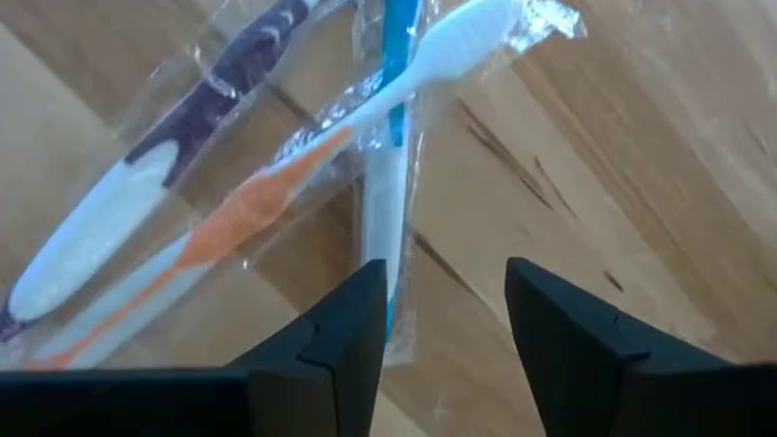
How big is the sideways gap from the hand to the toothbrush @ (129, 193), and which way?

Left 7.8 cm

